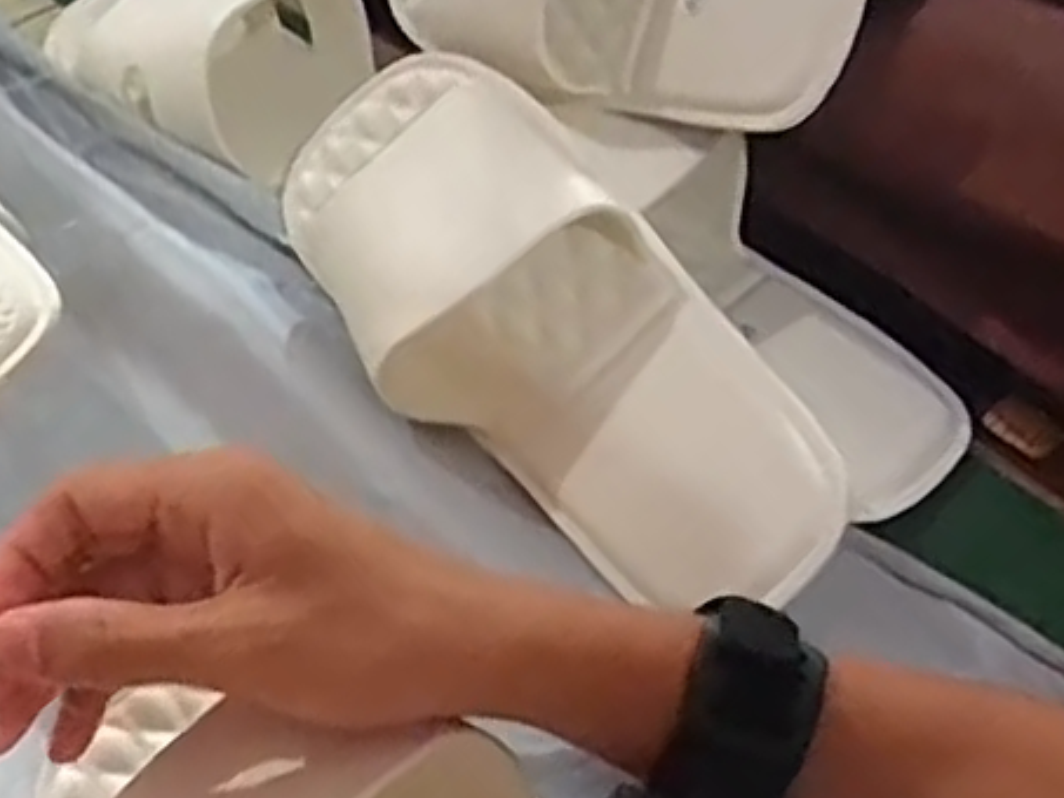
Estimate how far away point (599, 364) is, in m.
0.46
